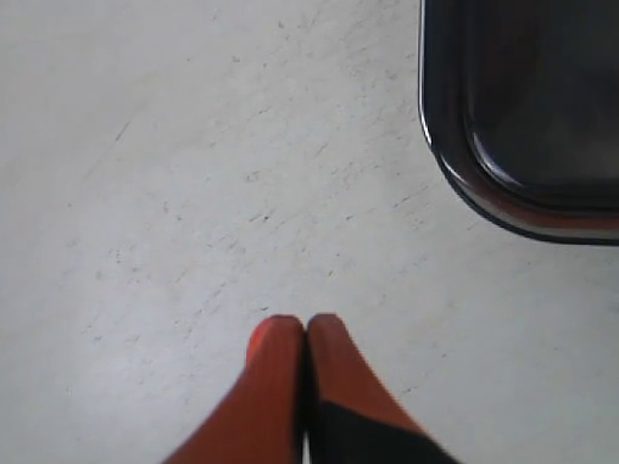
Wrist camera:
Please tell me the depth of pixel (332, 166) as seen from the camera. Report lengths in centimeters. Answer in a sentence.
Relative to the camera, pixel (332, 166) sits at a depth of 27.9 centimeters.

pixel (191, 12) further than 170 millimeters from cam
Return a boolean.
True

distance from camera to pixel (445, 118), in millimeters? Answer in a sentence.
Measured from the camera, pixel (445, 118) is 202 millimeters away.

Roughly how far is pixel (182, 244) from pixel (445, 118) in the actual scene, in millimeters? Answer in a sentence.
Measured in 3D, the distance from pixel (182, 244) to pixel (445, 118) is 154 millimeters.

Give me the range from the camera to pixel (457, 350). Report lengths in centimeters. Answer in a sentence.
The distance between the lens and pixel (457, 350) is 26.0 centimeters.

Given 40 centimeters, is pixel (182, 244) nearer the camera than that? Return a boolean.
True

